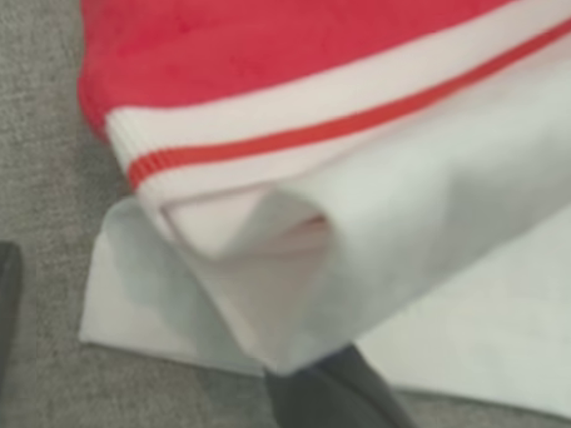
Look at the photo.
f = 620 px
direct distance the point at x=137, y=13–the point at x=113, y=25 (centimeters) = 0.4
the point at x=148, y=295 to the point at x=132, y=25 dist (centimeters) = 4.2
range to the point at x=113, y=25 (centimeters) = 8.3
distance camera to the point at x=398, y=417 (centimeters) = 7.8
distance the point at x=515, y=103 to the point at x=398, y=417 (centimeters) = 3.8
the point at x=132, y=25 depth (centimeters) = 8.3
